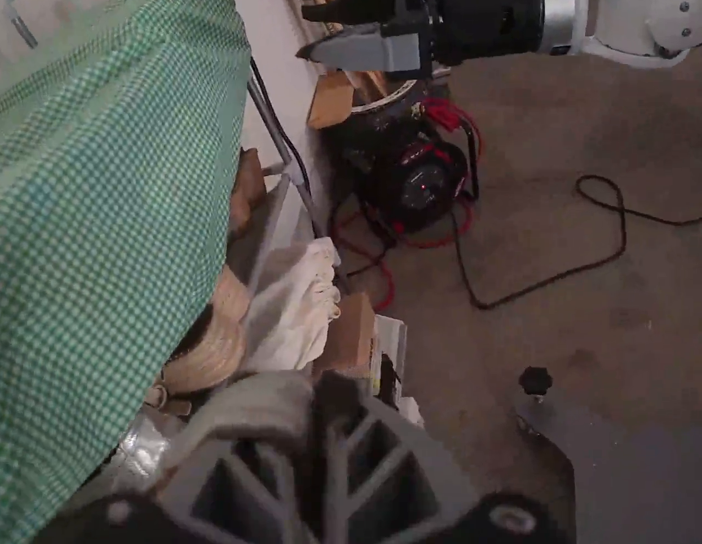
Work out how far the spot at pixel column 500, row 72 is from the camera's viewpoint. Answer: Looks like 85.6 in.
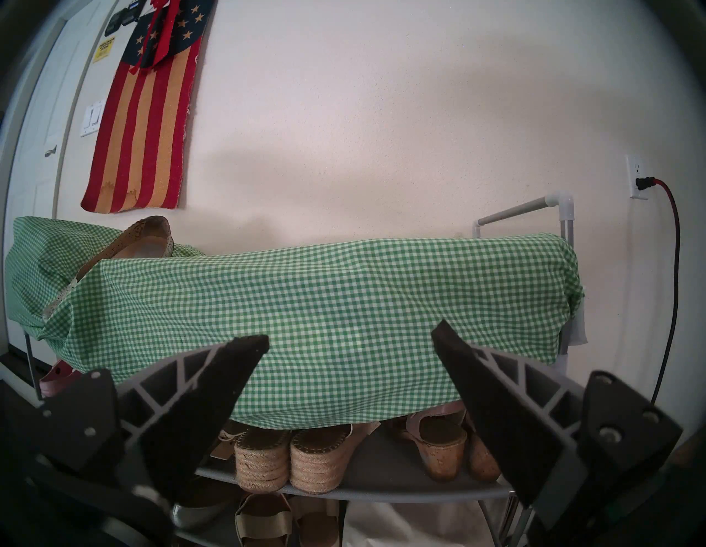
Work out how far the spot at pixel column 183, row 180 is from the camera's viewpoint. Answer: Looks like 24.6 in.
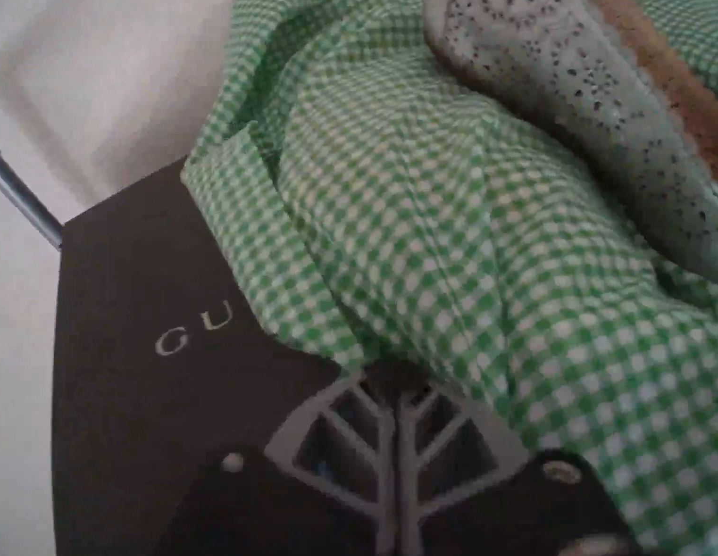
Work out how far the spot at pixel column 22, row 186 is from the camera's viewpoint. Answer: Looks like 9.9 in.
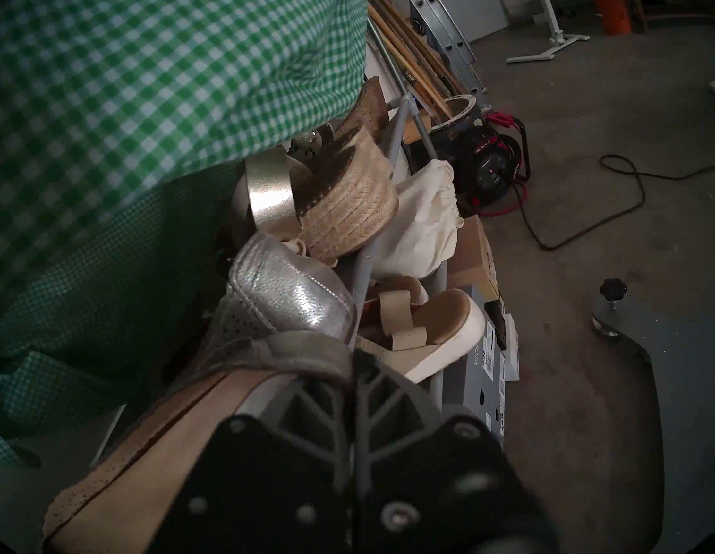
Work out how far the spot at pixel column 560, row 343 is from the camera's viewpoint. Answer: Looks like 31.1 in.
